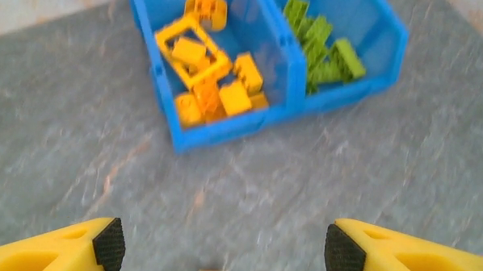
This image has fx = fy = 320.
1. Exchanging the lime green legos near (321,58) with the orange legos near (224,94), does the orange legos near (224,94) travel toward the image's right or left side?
right
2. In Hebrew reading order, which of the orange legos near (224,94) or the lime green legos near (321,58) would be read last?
the orange legos
